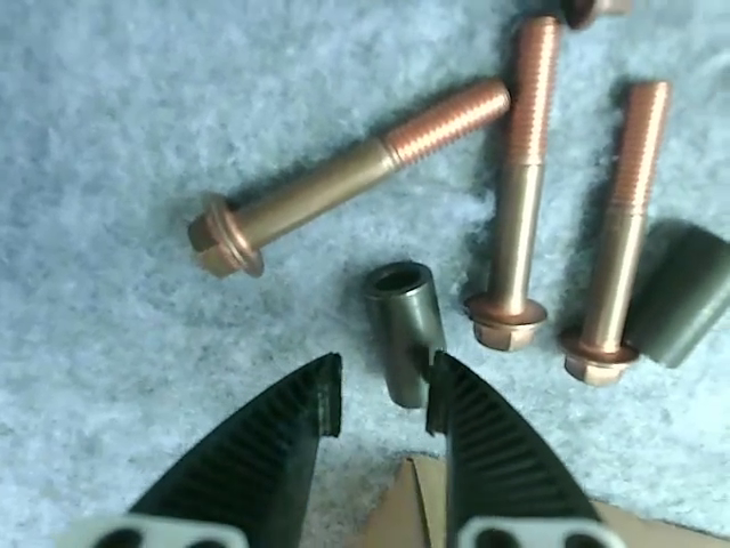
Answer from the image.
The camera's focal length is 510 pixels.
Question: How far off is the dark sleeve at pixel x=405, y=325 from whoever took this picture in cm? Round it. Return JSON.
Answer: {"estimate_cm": 12}

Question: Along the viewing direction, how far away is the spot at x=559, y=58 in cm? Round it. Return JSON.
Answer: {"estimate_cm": 11}

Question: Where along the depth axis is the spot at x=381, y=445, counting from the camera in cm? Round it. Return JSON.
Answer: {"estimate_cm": 15}

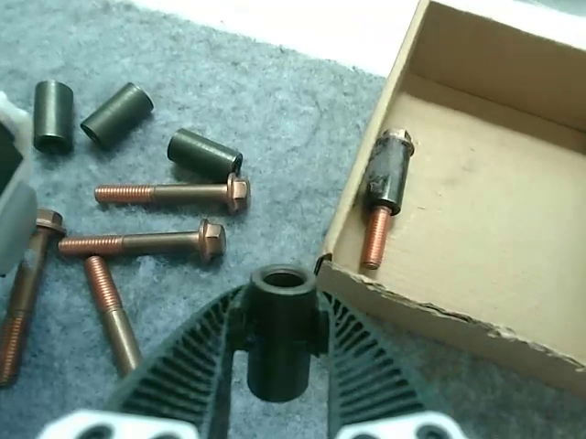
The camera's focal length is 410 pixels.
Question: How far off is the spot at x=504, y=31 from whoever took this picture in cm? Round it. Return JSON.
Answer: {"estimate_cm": 21}

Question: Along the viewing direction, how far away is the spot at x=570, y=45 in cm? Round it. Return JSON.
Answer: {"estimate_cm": 20}

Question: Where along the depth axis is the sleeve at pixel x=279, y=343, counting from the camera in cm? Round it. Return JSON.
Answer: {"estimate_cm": 11}

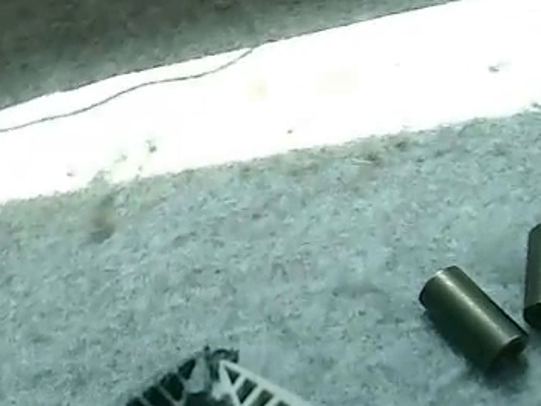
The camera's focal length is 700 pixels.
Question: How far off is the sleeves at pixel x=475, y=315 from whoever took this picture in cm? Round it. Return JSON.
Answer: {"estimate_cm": 22}

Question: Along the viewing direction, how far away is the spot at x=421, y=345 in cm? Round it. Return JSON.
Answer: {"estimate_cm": 23}

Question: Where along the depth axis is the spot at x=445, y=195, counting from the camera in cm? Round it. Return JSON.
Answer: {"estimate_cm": 28}

